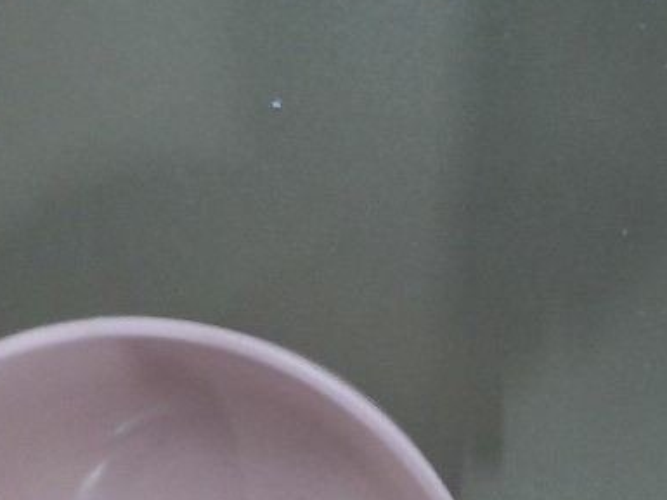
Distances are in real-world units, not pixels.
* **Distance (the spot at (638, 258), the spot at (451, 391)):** 2.3 inches
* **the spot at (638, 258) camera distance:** 7.7 inches
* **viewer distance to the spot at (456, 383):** 8.1 inches
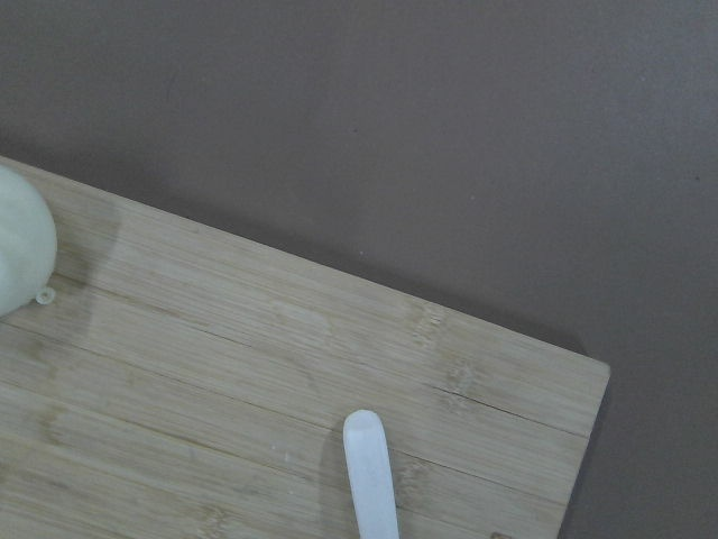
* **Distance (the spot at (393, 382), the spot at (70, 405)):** 5.2 inches
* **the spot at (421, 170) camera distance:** 9.4 inches
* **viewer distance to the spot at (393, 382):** 8.8 inches
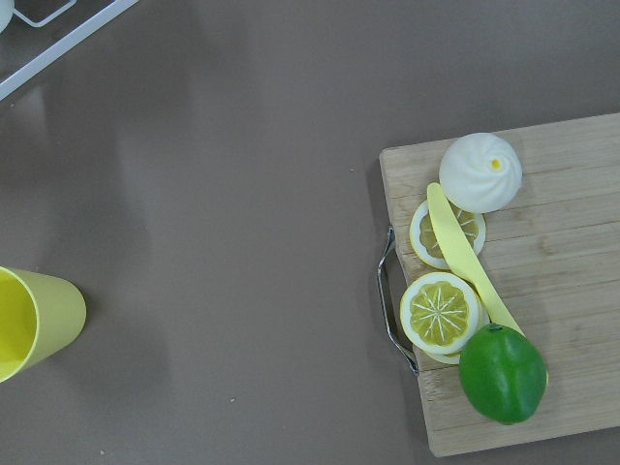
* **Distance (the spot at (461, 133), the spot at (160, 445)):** 13.7 inches
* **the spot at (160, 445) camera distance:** 13.8 inches
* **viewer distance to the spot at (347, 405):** 13.9 inches
